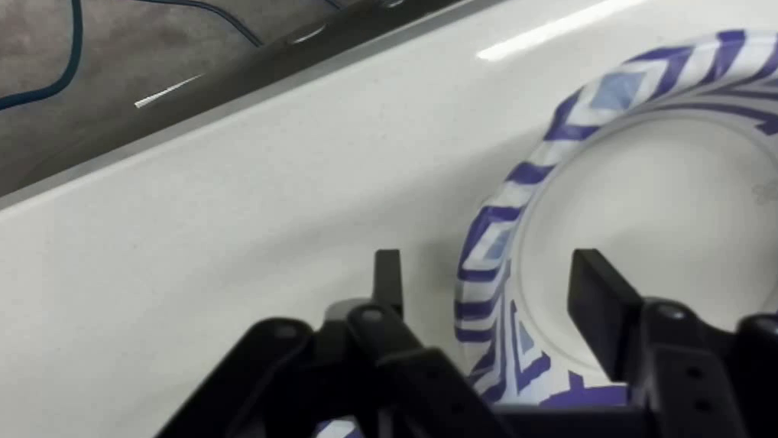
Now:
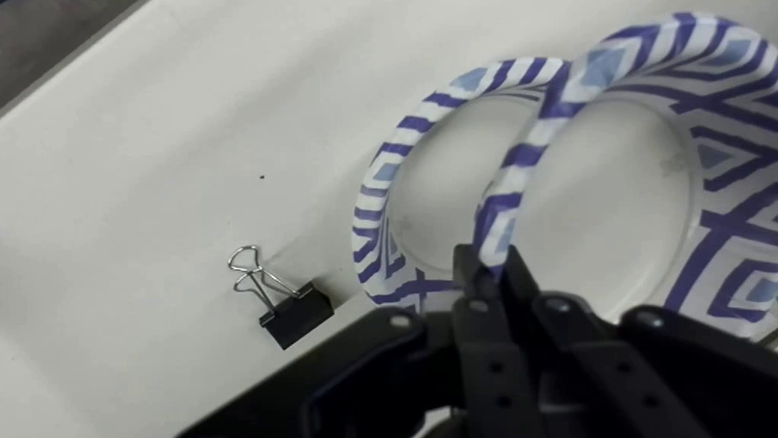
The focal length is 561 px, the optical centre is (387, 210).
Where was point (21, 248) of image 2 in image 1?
out of view
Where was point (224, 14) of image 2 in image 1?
[7, 273]
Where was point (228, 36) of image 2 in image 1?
[9, 295]
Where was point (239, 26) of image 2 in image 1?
[24, 288]
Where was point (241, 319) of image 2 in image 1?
out of view
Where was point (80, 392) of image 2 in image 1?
out of view
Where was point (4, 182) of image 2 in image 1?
out of view
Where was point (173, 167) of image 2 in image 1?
out of view
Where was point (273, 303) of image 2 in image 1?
out of view
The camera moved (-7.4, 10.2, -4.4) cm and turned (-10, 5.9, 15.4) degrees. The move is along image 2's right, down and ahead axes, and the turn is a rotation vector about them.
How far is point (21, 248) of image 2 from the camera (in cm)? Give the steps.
Match in image 1: out of view, so can't triangulate
Depth by eye ≈ 23.9 cm
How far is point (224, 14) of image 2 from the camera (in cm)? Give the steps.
Match in image 1: (7, 273)
Lens distortion: small
Corrected for the turn = (7, 273) rotated by (10, -5.9, -15.4) degrees = (-54, 289)
Parallax in x = -54 - 224 = -278 px
Pixels from centre = -54 - 387 = -441 px
Depth = (focal length * move right - pixels from centre * move ahead) / parallax = (561 * (-7.4) - (-441) * (-4.4)) / (-278) = (-4151.4 - 1940.4) / (-278) = -6091.8 / (-278) = 21.9 cm
